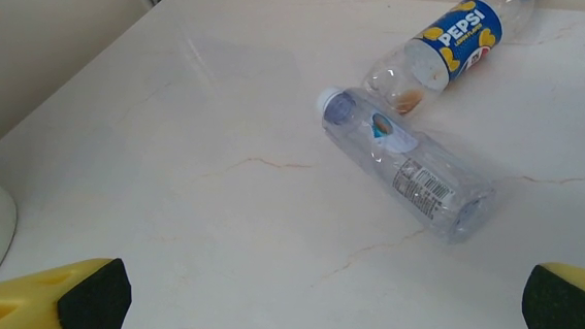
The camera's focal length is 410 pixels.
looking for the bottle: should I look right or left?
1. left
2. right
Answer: 2
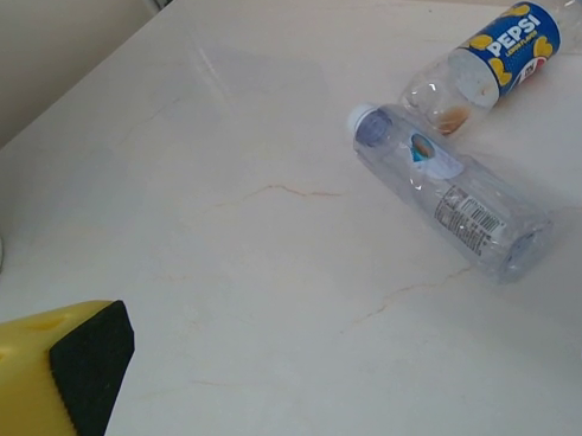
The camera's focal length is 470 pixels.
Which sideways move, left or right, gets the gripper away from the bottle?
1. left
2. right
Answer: 1
